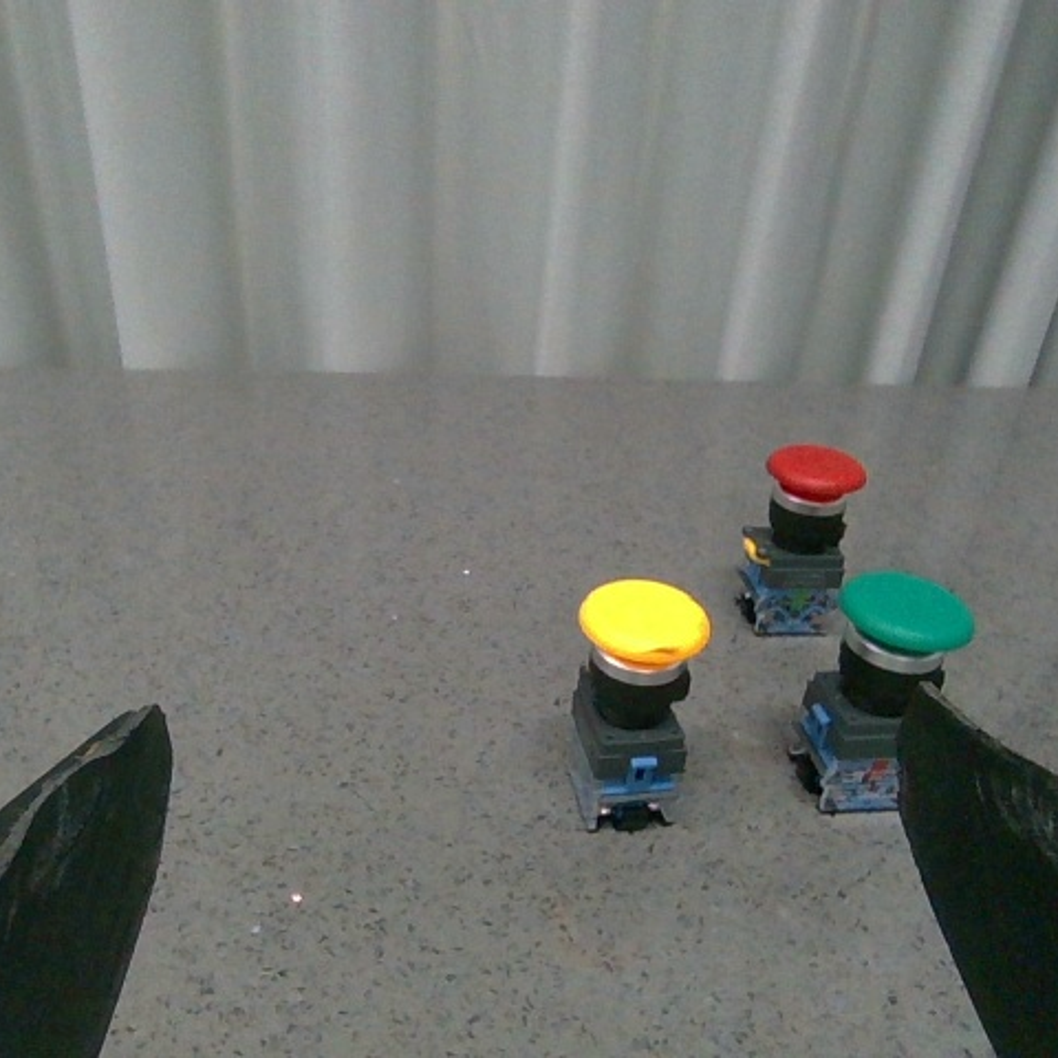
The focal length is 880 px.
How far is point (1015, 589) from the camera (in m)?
0.418
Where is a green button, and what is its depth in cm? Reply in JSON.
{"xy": [911, 616], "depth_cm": 26.0}
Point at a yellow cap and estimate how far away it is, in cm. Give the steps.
Pixel: (642, 622)
Edges: (580, 623), (708, 623)
Apparent span = 708 - 580 = 128 px
Physical span ~ 3.8 cm
Depth = focal length * physical span / apparent span = 880 * 3.8 / 128 = 26.1 cm
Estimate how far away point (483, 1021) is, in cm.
22.7
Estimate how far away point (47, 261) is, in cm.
67.4
